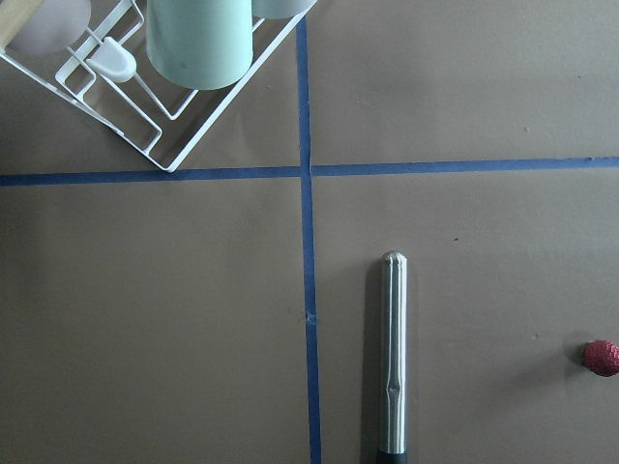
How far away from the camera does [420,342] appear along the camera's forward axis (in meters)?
0.409

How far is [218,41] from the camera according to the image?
0.288 meters

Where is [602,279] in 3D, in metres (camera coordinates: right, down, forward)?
(0.270, 0.042, 0.414)

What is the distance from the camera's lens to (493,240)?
413 mm

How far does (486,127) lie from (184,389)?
36.4 centimetres

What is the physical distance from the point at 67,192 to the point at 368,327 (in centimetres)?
29.7

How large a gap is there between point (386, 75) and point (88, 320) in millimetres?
348

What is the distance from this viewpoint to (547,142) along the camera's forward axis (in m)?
0.416

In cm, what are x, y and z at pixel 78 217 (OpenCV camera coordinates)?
(-20.7, -1.5, 40.3)

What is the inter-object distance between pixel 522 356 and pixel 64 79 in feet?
1.583

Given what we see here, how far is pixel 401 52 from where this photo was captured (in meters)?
0.414

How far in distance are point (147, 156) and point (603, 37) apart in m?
0.435

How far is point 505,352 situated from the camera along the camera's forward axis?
16.15 inches

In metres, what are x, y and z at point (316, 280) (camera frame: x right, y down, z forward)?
(0.006, 0.042, 0.407)

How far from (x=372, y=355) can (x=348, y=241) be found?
10.5cm

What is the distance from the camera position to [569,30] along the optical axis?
16.48 inches

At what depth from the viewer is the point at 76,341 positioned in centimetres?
40.0

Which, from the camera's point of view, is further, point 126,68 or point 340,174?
point 340,174

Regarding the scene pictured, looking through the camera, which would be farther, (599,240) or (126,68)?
(599,240)

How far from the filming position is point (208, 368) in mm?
403

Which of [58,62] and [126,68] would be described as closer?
[126,68]
